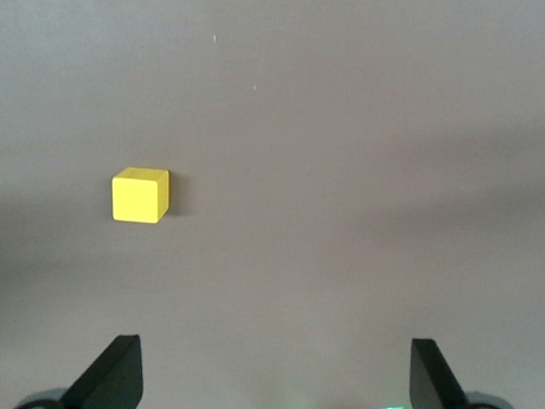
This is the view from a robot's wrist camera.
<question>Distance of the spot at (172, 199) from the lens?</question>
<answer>56.8 cm</answer>
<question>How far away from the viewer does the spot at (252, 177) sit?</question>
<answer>55.2 cm</answer>
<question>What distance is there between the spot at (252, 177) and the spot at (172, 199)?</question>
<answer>10.2 cm</answer>
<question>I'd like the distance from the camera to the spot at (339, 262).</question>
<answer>58.2 cm</answer>
